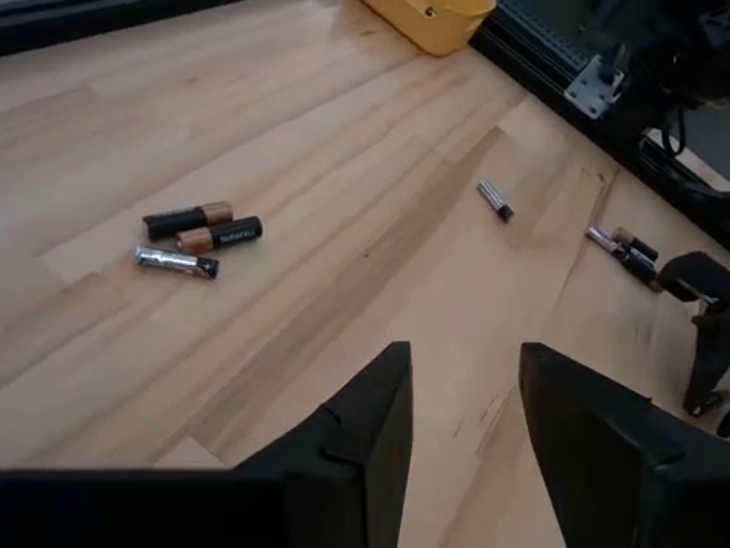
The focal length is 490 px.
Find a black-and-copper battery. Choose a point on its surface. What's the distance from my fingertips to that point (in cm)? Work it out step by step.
Where the fingertips would meet: at (467, 364), depth ≈ 11.0 cm
Black-and-copper battery: at (166, 223), depth ≈ 27.6 cm
Ahead = object depth - fingertip depth = 27.6 - 11.0 = 16.6 cm
Right of the fingertips ≈ -15.4 cm
Down from the fingertips ≈ -5.0 cm
Total distance = sqrt(ahead^2 + right^2 + down^2) = sqrt(16.6^2 + (-15.4)^2 + (-5.0)^2) = 23.2 cm
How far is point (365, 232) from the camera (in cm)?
35.5
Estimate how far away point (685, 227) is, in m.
0.578
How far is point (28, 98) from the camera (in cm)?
29.6
